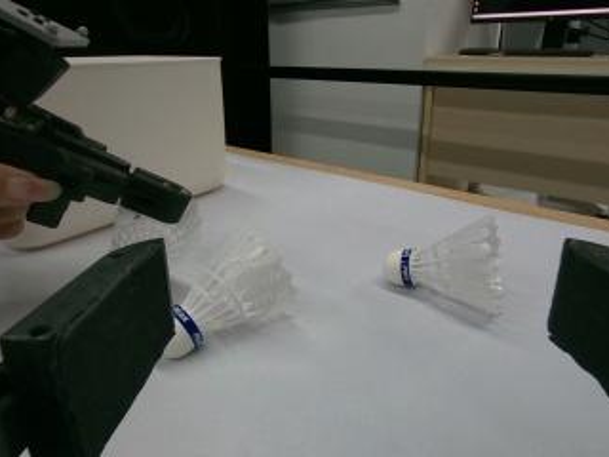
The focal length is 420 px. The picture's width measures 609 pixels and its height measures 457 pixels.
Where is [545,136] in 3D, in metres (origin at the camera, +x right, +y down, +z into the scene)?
(0.753, -0.289, 1.254)

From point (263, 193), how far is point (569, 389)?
1.174ft

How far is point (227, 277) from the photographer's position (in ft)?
0.768

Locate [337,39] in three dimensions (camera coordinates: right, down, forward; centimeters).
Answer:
(12.3, -69.3, 150.3)

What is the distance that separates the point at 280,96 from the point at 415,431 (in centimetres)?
176.2

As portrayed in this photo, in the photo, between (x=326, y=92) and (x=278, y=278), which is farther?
(x=326, y=92)

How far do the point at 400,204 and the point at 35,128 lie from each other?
0.325 meters

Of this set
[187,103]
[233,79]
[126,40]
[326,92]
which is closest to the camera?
[187,103]

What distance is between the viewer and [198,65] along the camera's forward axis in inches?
16.60

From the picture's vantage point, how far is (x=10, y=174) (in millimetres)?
225

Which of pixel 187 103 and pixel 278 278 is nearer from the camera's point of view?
pixel 278 278

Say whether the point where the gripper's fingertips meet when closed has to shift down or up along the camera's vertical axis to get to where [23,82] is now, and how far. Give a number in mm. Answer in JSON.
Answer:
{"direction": "up", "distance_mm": 88}

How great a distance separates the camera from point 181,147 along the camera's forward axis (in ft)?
1.419

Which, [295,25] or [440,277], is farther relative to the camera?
[295,25]

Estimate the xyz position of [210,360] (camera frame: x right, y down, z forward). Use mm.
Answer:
(-51, 72, 227)

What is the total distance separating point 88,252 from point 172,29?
127.7cm

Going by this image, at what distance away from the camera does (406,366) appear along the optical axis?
0.712 feet

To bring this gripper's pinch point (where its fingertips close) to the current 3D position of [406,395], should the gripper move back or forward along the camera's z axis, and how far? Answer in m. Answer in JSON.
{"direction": "forward", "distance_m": 0.088}

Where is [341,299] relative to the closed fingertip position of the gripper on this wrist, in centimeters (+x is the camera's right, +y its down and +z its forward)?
(1.1, 4.2, 16.6)

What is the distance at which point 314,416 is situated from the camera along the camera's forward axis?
190 millimetres

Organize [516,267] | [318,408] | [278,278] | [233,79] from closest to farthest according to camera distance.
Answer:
[318,408]
[278,278]
[516,267]
[233,79]

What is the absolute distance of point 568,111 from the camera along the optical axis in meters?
1.194

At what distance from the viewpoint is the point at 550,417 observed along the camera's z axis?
183 millimetres

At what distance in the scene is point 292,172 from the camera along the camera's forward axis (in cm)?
56.4

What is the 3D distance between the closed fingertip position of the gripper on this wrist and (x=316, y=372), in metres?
0.126

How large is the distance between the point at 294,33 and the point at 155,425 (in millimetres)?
1647

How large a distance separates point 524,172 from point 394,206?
3.628 feet
